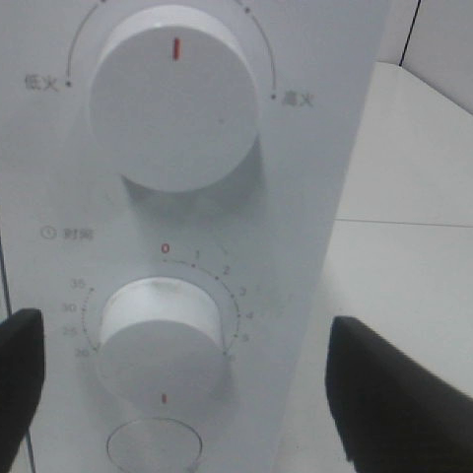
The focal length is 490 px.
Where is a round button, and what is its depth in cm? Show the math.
Location: (156, 449)
Edge pixels: (106, 445), (201, 445)
Apparent span = 201 - 106 = 95 px
True span: about 3.4 cm
Distance = focal length * true span / apparent span = 490 * 3.4 / 95 = 17.5 cm
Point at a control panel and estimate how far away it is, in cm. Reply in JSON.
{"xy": [301, 198], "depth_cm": 13.1}
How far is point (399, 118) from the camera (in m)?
0.662
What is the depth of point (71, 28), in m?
0.108
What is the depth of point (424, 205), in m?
0.460
